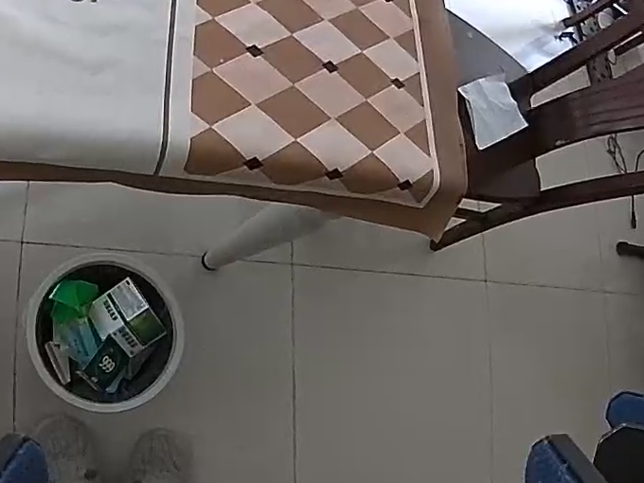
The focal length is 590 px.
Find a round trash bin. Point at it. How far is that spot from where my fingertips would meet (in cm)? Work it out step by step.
Where the fingertips would meet: at (282, 417), depth: about 13.1 cm
Round trash bin: at (97, 268), depth: about 87.0 cm
Ahead = object depth - fingertip depth = 87.0 - 13.1 = 73.9 cm
Right of the fingertips: about -28.8 cm
Down from the fingertips: about -2.9 cm
Total distance = sqrt(ahead^2 + right^2 + down^2) = sqrt(73.9^2 + (-28.8)^2 + (-2.9)^2) = 79.4 cm
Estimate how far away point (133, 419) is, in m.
1.066
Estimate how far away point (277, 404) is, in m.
1.192
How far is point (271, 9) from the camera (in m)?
0.543
